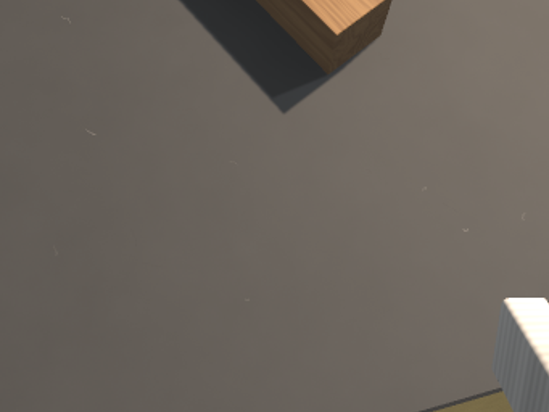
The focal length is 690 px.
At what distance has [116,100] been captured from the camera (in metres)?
0.402

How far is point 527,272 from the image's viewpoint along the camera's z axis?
1.239 ft

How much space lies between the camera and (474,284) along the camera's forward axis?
1.231ft

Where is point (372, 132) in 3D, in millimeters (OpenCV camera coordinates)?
(57, -43, 400)

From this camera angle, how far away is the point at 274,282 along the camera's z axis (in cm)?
37.2

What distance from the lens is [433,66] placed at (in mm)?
414

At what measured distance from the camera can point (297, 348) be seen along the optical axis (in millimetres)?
363

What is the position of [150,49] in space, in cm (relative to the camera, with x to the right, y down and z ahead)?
(-7.5, -9.5, 41.2)

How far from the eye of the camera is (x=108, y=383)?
1.164 feet

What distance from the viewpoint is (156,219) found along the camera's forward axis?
38.1 cm

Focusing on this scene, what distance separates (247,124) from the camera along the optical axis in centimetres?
39.9
